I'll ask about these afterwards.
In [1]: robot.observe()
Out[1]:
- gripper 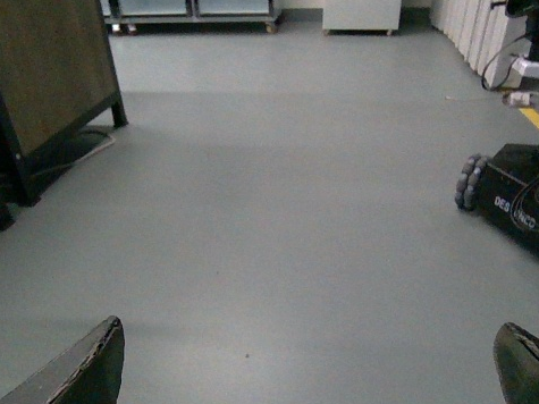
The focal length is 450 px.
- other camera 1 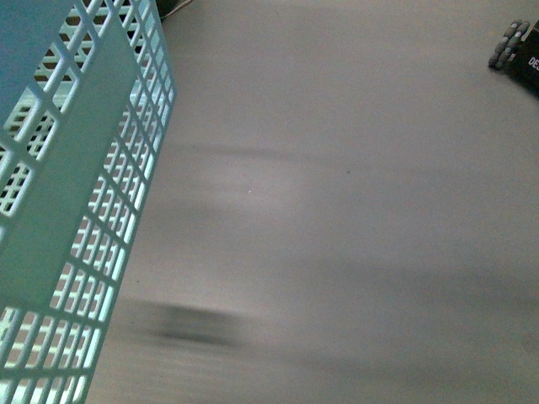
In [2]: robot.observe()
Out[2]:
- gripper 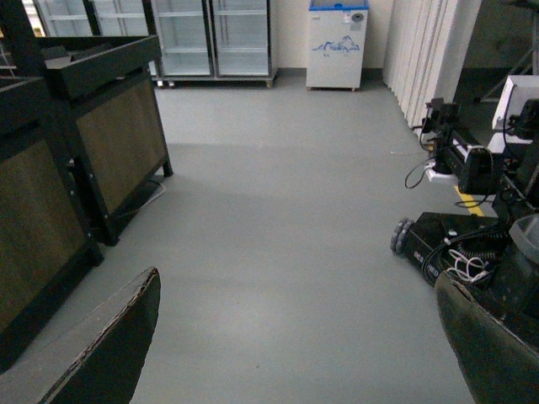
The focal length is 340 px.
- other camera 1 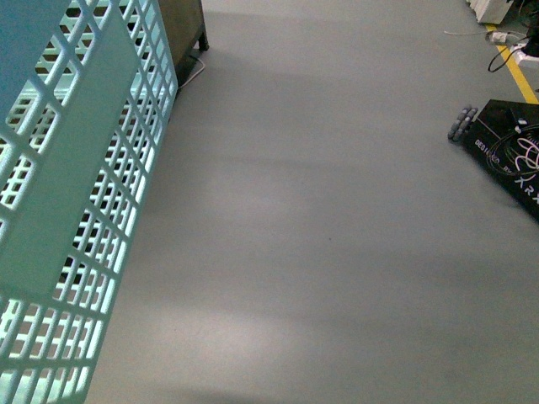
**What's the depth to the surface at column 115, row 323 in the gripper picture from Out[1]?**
I'd say 0.095 m.

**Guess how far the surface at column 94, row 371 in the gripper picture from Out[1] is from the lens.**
Approximately 0.081 m.

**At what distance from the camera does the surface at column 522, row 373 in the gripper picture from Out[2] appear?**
That's 0.070 m.

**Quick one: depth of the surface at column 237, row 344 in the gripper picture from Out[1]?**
It's 0.803 m away.

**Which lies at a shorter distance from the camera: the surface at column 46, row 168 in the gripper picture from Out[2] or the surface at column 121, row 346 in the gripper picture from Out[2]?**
The surface at column 121, row 346 in the gripper picture from Out[2], it seems.

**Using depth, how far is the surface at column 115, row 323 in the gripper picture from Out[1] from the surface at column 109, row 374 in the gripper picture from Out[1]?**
About 0.012 m apart.

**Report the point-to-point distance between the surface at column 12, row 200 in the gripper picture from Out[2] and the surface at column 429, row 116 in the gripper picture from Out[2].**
roughly 1.301 m

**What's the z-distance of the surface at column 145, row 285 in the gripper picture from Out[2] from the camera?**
I'd say 0.088 m.

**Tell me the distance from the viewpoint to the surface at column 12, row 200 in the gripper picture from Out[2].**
The surface at column 12, row 200 in the gripper picture from Out[2] sits about 0.930 m away.

